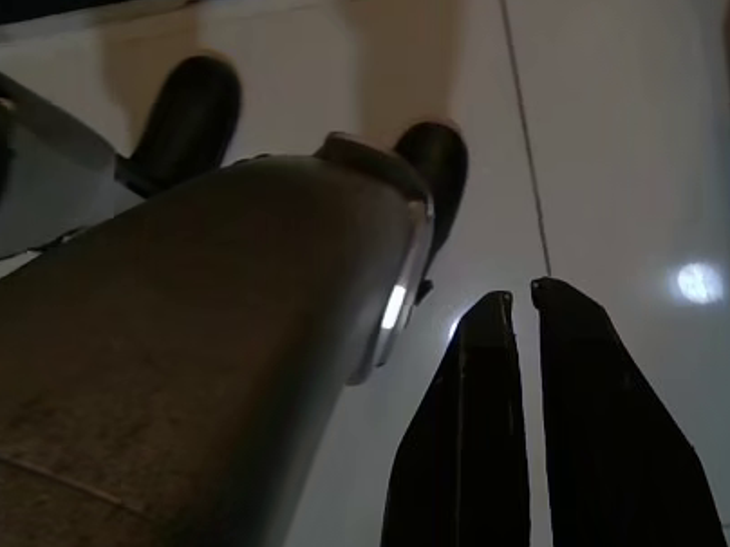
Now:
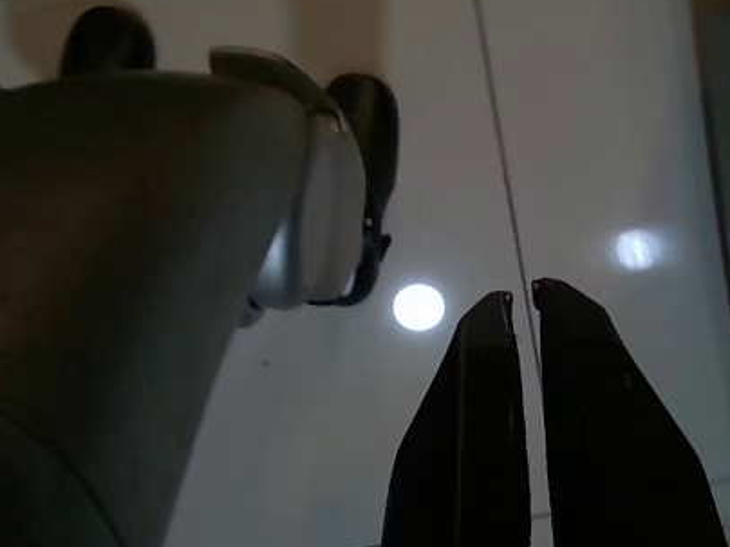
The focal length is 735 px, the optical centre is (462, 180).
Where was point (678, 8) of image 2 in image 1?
[710, 39]
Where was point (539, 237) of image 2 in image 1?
[571, 266]
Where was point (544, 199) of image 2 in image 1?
[576, 228]
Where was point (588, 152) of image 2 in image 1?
[619, 182]
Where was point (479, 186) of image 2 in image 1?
[511, 215]
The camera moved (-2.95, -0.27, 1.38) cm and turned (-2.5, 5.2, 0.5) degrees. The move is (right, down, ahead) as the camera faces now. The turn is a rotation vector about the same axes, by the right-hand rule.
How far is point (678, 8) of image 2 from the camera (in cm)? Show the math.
Same point in image 1: (710, 39)
Lens distortion: small
Without the rotation = (710, 39) rotated by (2.5, -5.2, -0.5) degrees = (638, 8)
Parallax in x = 638 - 678 = -40 px
Pixels from centre = 638 - 462 = 176 px
Depth = (focal length * move right - pixels from centre * move ahead) / parallax = (735 * (-2.95) - 176 * 1.38) / (-40) = (-2168.25 - 242.88) / (-40) = -2411.13 / (-40) = 60.3 cm
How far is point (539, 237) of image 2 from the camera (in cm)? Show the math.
Same point in image 1: (571, 266)
Lens distortion: small
Without the rotation = (571, 266) rotated by (2.5, -5.2, -0.5) degrees = (504, 232)
Parallax in x = 504 - 539 = -35 px
Pixels from centre = 504 - 462 = 42 px
Depth = (focal length * move right - pixels from centre * move ahead) / parallax = (735 * (-2.95) - 42 * 1.38) / (-35) = (-2168.25 - 57.96) / (-35) = -2226.21 / (-35) = 63.6 cm
